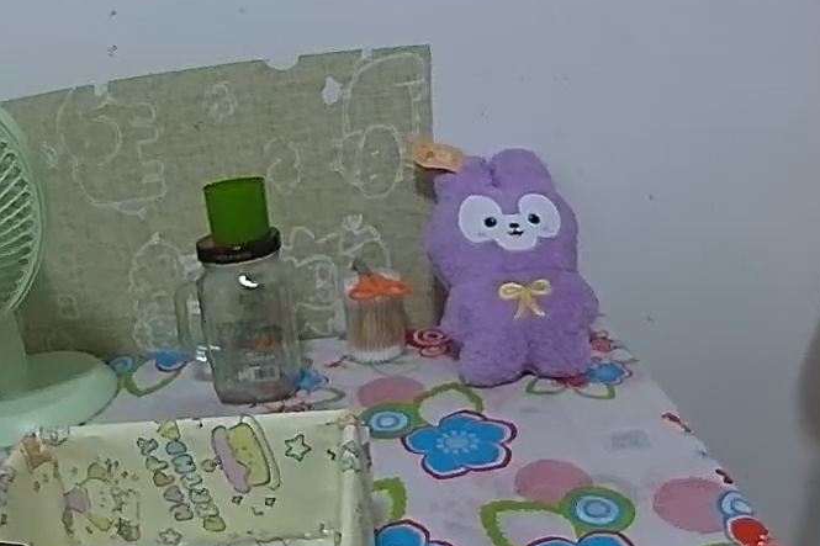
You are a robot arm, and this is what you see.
With the photo rotated by one half turn, is the purple plush to the right or left of the green lid? Left
If a finger tracing straight across the picture must touch the green lid before the purple plush, does it start from the left or right? Left
If the yellow cartoon-print fabric box near x=281, y=484 were knocked straight sideways toward the farther of the photo's left and right edges, which edge would it head for, right or left? Right
